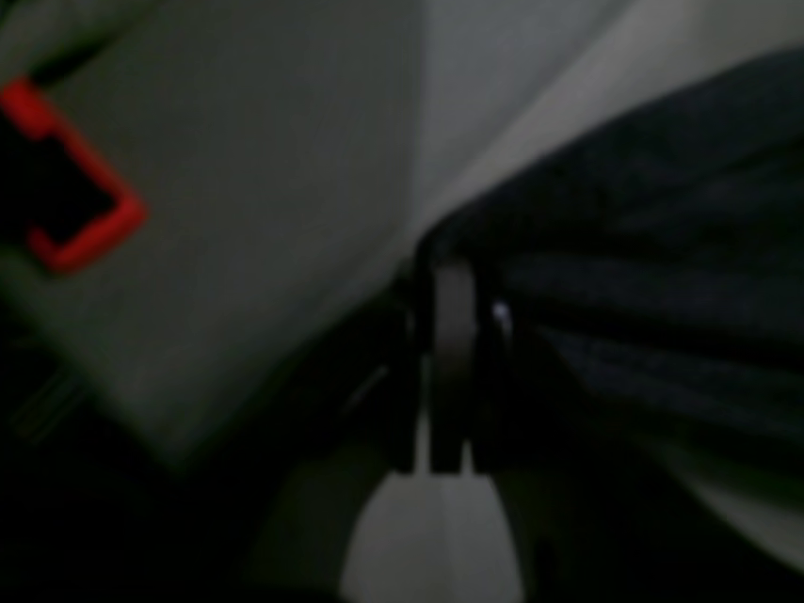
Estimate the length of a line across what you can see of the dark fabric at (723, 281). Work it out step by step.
Actual size ≈ 12.2 cm
Endpoints: (723, 74), (723, 453)
Size in the image = 453 - 74 = 379 px
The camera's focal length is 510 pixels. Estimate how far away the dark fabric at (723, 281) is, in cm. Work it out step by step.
Depth = focal length × actual size / size in the image = 510 × 12.2 / 379 = 16.4 cm
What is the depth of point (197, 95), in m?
0.16
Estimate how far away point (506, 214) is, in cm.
15.2
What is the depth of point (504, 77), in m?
0.17
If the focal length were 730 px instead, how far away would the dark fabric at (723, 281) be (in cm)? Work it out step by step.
Depth = focal length × actual size / size in the image = 730 × 12.2 / 379 = 23.5 cm
